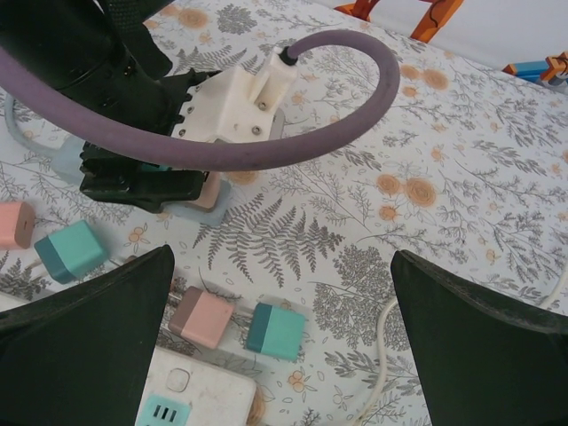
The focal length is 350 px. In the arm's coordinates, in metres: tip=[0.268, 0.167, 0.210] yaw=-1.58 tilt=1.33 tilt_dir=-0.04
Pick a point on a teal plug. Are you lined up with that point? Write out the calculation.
Teal plug: at (72, 252)
Spot straight below the gripper: (256, 322)
Error right in the image ≈ -0.165 m
Error up in the image ≈ 0.052 m
Image right, in the arm's axes = (cos(yaw), sin(yaw)) = (cos(-1.58), sin(-1.58)) = (-0.009, -1.000)
Image up, in the arm's axes = (-sin(yaw), cos(yaw)) = (1.000, -0.009)
Move = error right × image right + error up × image up = -0.165 × (-0.009, -1.000) + 0.052 × (1.000, -0.009) = (0.053, 0.165) m
New position = tip + move = (0.268, 0.167) + (0.053, 0.165) = (0.321, 0.332) m
Distance to move = √(0.053² + 0.165²) = 0.173 m
Lined up (within 0.02 m)? 0.173 ≥ 0.02, so no
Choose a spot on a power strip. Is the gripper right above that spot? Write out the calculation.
Power strip: at (188, 392)
Spot straight below the gripper: (256, 322)
Error right in the image ≈ -0.051 m
Error up in the image ≈ -0.055 m
Image right, in the arm's axes = (cos(yaw), sin(yaw)) = (cos(-1.58), sin(-1.58)) = (-0.009, -1.000)
Image up, in the arm's axes = (-sin(yaw), cos(yaw)) = (1.000, -0.009)
Move = error right × image right + error up × image up = -0.051 × (-0.009, -1.000) + (-0.055) × (1.000, -0.009) = (-0.055, 0.051) m
New position = tip + move = (0.268, 0.167) + (-0.055, 0.051) = (0.213, 0.218) m
Distance to move = √((-0.055)² + 0.051²) = 0.075 m
Lined up (within 0.02 m)? 0.075 ≥ 0.02, so no
